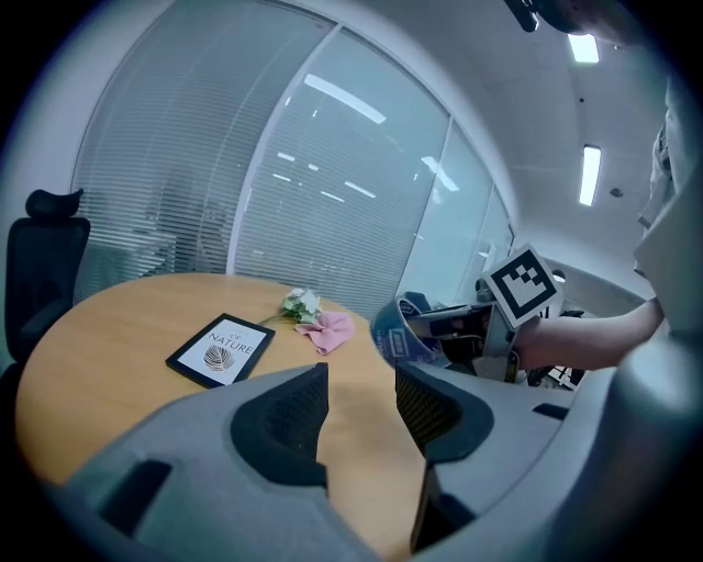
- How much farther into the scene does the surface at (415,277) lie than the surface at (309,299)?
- Subtracting the depth of the surface at (309,299) from that of the surface at (415,277) gives 79.3 centimetres.
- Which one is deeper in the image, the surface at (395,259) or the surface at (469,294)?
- Of the surface at (469,294) and the surface at (395,259), the more distant from the viewpoint is the surface at (469,294).
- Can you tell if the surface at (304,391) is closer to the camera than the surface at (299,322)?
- Yes
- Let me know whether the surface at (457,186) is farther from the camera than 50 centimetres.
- Yes
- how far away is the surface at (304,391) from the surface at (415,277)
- From the surface at (415,277) to the surface at (304,391) it is 132.7 centimetres.
